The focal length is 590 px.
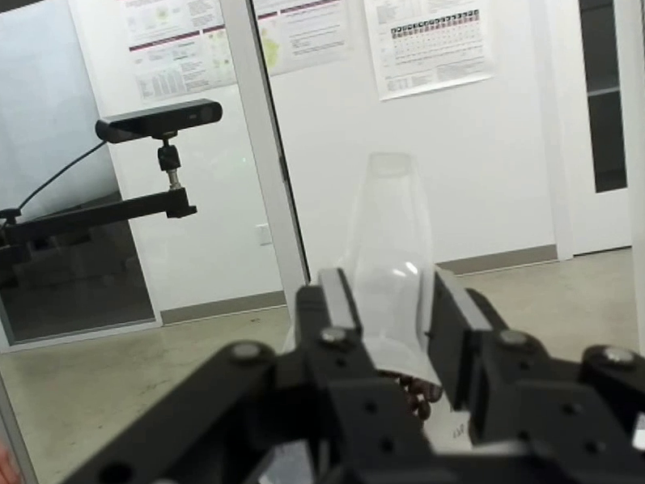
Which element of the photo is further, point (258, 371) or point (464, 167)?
point (464, 167)

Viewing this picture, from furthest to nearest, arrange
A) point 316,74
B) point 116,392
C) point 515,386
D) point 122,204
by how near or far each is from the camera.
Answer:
point 316,74 > point 116,392 > point 122,204 > point 515,386

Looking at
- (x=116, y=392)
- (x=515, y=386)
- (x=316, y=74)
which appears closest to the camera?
(x=515, y=386)

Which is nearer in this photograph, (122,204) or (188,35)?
(122,204)

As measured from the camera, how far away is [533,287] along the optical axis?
3173mm

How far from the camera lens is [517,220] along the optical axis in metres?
3.286

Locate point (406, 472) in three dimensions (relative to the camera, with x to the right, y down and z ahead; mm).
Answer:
(12, 33, 85)

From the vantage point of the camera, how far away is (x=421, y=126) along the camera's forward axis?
10.313 feet

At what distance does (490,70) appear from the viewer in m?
3.052

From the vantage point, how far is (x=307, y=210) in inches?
128.21

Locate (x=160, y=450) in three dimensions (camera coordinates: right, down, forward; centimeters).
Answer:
(-2.6, 3.3, 9.2)

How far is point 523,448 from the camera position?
10.2cm

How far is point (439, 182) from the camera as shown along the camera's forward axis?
3230 mm

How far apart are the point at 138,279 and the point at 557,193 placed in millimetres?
2333

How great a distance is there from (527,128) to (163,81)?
6.166 feet

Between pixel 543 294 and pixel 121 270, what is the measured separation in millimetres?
2277

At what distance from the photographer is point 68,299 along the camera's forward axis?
3.395m

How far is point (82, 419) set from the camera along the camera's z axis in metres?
2.551

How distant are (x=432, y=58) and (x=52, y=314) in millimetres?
2571

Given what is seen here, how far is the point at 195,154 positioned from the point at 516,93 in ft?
5.447

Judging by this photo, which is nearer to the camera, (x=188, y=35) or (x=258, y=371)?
(x=258, y=371)

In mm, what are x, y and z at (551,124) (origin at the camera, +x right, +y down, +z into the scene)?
(1159, -599, 3142)

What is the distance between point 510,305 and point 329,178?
1.121 metres
